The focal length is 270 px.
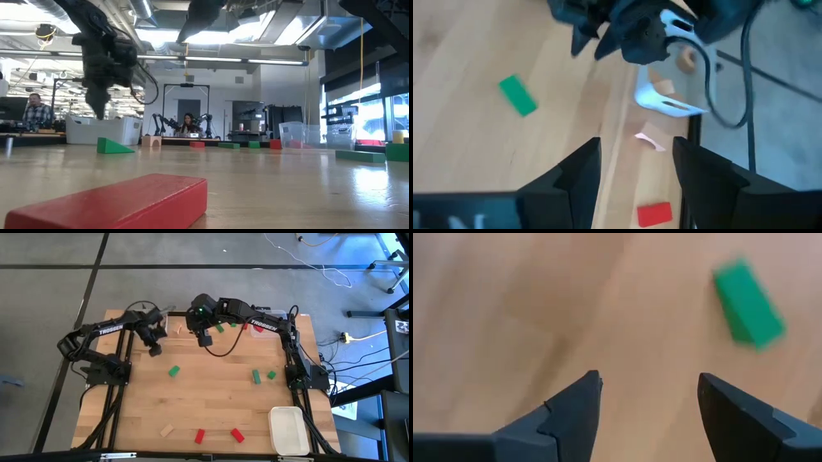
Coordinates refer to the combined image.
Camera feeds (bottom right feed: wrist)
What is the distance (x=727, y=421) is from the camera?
7.9 cm

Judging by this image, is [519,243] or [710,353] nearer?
[519,243]

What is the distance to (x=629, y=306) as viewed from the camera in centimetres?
17.9

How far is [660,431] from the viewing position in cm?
20.7

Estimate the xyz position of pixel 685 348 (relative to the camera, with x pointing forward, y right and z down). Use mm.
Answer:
(198, 50, 0)

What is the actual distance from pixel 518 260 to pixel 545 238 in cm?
2.0

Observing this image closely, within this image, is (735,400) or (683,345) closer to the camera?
(735,400)

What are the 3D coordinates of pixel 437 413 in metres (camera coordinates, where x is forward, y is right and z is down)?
(0.158, -0.104, 0.038)

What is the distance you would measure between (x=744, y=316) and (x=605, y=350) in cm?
10.2

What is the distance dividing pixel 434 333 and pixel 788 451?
0.17 m

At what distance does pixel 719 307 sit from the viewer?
20.0cm

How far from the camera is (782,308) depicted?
0.22 meters

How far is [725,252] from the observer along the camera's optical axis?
0.629 feet

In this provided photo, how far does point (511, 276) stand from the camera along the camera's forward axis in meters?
0.15

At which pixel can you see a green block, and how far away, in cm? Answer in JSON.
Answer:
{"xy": [748, 313], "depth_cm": 18.9}

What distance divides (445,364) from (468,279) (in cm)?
5.0

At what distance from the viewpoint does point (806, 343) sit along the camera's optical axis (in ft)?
0.77
